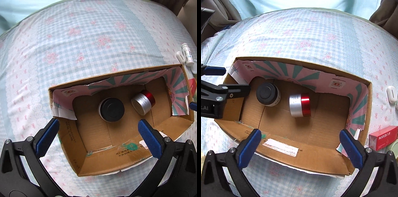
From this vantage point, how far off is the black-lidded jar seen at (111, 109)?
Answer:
About 0.186 m
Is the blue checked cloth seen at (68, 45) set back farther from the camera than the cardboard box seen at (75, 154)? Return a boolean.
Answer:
True
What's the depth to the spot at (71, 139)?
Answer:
About 0.163 m
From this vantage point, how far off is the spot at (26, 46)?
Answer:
About 0.235 m
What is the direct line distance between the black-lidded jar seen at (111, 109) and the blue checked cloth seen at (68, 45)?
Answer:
About 0.222 m
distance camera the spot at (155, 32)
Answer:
About 0.256 m
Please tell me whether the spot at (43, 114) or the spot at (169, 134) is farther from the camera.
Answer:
The spot at (43, 114)
